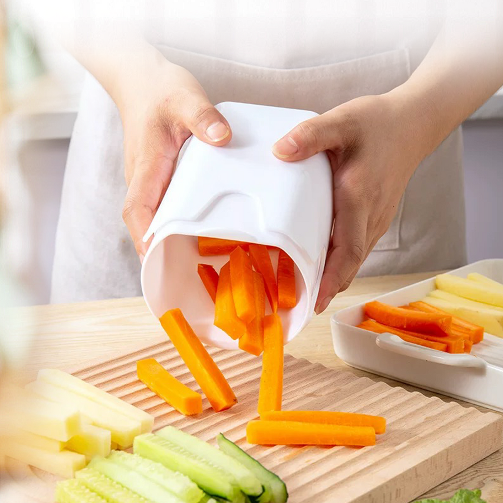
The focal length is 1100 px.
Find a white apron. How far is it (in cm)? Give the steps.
Pixel: (265, 84)
Edges: (63, 189), (458, 138)
Apparent span = √((458 - 63)² + (189 - 138)²) = 398 px
True span ≈ 35.8 cm
Distance from the camera = focal length · true span / apparent span = 1100 · 35.8 / 398 = 98.9 cm
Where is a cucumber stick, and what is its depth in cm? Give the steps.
Pixel: (214, 459)
Edges: (162, 428), (263, 489)
Apparent span = √((263 - 162)² + (489 - 428)²) = 118 px
True span ≈ 6.2 cm
Distance from the camera = focal length · true span / apparent span = 1100 · 6.2 / 118 = 57.8 cm
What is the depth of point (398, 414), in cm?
65.9
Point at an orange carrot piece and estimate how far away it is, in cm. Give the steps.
Pixel: (308, 433)
Edges: (246, 431), (375, 436)
Apparent span = √((375 - 246)² + (436 - 431)²) = 129 px
True span ≈ 7.2 cm
Distance from the camera = focal length · true span / apparent span = 1100 · 7.2 / 129 = 61.4 cm
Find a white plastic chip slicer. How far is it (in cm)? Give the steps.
Pixel: (240, 214)
Edges: (157, 317), (306, 112)
Apparent span = √((306 - 157)² + (317 - 112)²) = 253 px
True span ≈ 14.4 cm
Distance from the camera = focal length · true span / apparent span = 1100 · 14.4 / 253 = 62.6 cm
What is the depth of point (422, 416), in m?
0.654
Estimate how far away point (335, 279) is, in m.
0.671
